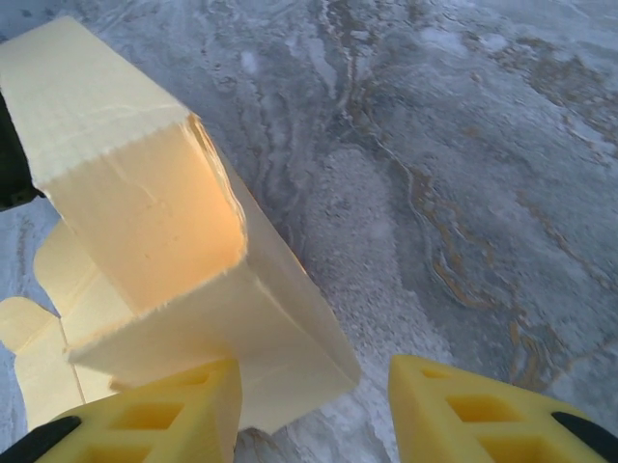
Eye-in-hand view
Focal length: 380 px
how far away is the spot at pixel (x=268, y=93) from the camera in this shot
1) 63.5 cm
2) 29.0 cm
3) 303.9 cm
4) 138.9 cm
2)
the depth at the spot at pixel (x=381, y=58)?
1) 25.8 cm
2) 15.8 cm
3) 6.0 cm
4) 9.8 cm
1)
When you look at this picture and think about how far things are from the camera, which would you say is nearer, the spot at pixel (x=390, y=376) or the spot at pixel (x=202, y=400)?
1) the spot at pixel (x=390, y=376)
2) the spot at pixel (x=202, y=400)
2)
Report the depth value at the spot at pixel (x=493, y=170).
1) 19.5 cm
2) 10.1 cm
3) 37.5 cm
1)
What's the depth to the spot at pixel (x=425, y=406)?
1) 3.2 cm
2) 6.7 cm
2)
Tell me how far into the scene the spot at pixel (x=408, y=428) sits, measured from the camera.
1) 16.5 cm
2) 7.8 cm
2)
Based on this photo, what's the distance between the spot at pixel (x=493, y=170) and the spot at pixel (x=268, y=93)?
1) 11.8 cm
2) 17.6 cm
2)
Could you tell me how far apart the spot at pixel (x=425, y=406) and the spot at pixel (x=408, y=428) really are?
1.4 cm
